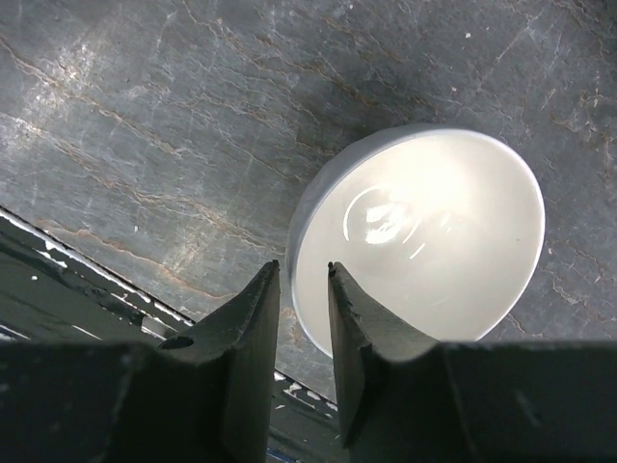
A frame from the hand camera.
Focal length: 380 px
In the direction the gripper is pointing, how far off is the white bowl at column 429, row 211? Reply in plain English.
Ignoring sideways offset, the white bowl at column 429, row 211 is ahead of the fingertips along the gripper's axis by 0.056 metres.

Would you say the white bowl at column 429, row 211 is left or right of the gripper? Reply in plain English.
Aligning the TCP with the white bowl at column 429, row 211 requires a shift to the right.

